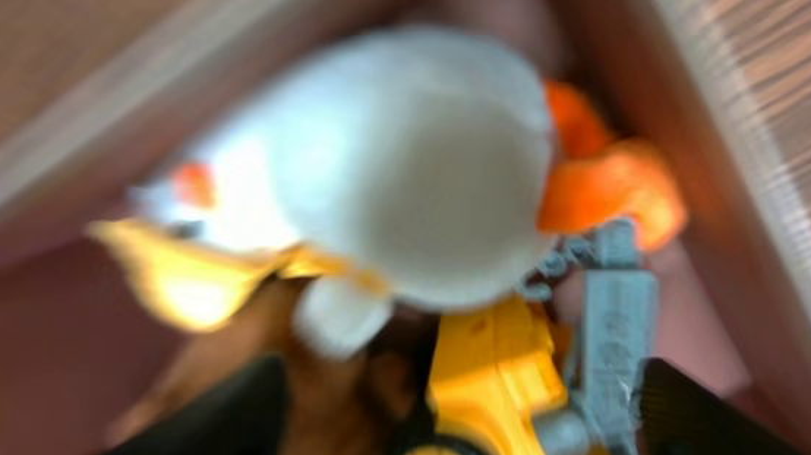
How much should the hand move in the plane at right angles to the fingers to point right at the white duck toy? In millimeters, please.
16 millimeters left and 30 millimeters up
Along the gripper's forward direction, how far do the fingertips have left to the white duck toy? In millimeters, please.
27 millimeters
